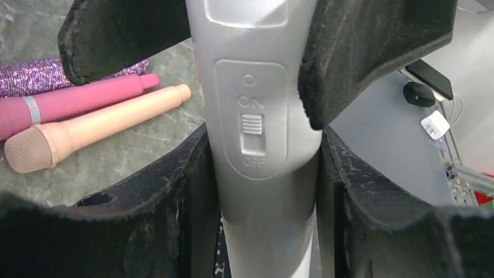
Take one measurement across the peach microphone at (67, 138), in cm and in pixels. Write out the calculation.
Actual size ≈ 20.9 cm
Edge pixels: (5, 157), (175, 108)
Apparent size = √((175 - 5)² + (157 - 108)²) = 177 px
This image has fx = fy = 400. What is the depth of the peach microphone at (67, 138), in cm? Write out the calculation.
Distance from the camera = focal length × actual size / apparent size = 400 × 20.9 / 177 = 47.2 cm
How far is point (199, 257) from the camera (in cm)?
9.9
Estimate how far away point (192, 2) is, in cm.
8.6
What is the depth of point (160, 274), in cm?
7.1
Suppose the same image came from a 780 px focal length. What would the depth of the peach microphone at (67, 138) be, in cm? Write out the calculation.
Distance from the camera = focal length × actual size / apparent size = 780 × 20.9 / 177 = 92.1 cm
